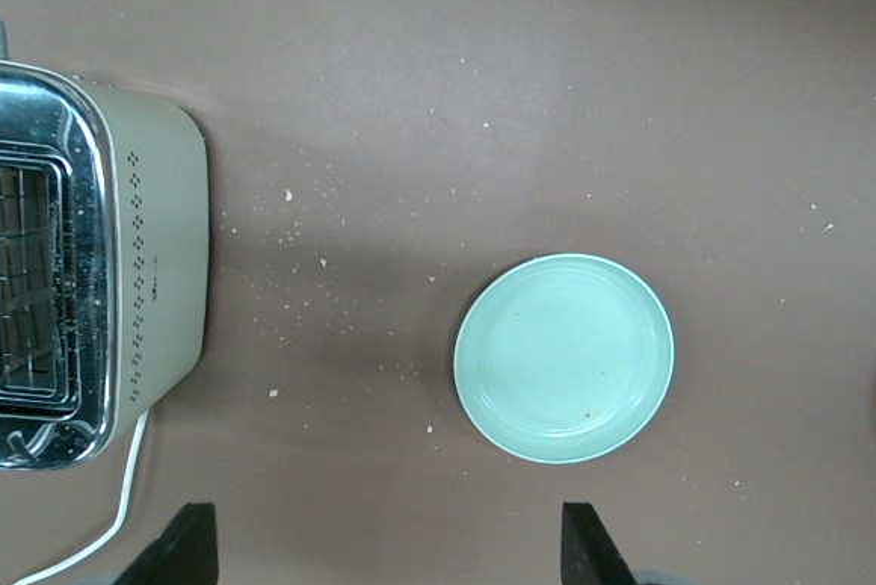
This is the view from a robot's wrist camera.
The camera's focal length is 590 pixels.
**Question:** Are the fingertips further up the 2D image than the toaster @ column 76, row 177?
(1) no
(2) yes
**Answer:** (1) no

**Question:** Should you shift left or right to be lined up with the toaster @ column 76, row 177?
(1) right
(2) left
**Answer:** (2) left

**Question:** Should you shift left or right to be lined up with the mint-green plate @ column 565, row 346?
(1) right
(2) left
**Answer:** (1) right

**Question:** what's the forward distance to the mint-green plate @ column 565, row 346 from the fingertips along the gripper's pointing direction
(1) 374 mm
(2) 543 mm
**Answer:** (1) 374 mm

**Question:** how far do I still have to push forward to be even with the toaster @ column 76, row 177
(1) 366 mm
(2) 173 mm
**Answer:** (2) 173 mm

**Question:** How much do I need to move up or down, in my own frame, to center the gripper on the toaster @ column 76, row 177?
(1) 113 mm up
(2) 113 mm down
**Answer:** (1) 113 mm up

